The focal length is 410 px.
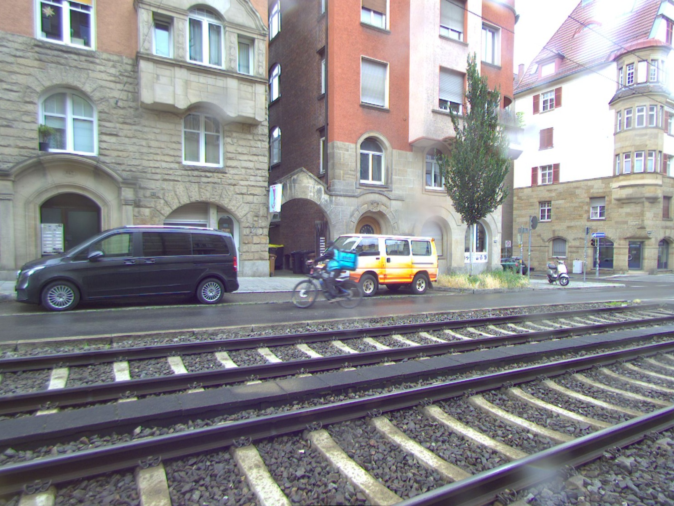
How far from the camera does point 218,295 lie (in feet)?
38.2

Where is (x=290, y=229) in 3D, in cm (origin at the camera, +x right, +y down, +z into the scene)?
(-246, -118, 2175)

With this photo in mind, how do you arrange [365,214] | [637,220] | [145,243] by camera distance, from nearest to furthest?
[145,243]
[365,214]
[637,220]

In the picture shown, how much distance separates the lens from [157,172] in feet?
47.2

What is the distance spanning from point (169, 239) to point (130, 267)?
3.49 feet

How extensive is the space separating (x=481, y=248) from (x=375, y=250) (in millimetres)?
11989

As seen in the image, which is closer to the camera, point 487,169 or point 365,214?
point 487,169

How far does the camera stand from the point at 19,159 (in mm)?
12174

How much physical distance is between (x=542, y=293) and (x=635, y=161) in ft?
80.4

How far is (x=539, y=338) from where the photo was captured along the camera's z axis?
291 inches

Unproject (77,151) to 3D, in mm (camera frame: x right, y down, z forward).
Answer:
(-8268, -3100, 13374)

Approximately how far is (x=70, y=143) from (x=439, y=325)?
12.7m

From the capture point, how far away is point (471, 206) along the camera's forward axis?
17074 millimetres

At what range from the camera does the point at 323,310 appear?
10.4 metres

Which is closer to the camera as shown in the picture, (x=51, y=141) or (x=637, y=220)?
(x=51, y=141)

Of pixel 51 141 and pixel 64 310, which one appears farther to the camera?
pixel 51 141

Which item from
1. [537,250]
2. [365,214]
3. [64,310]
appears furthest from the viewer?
[537,250]

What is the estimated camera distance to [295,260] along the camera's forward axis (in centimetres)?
1957

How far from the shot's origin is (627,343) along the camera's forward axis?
7352 millimetres

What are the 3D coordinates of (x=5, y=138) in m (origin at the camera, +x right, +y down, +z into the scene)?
(-9.68, -3.20, 12.31)

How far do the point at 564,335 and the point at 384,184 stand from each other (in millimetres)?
12921

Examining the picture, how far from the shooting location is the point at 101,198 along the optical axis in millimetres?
13601

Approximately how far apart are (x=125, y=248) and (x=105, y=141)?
5.72 metres
